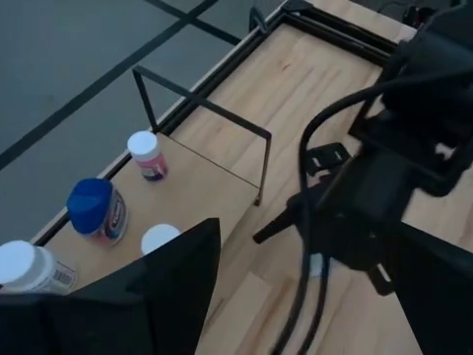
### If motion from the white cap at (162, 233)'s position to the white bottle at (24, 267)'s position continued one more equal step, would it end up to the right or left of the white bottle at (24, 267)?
left

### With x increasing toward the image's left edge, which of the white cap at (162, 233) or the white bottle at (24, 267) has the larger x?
the white bottle

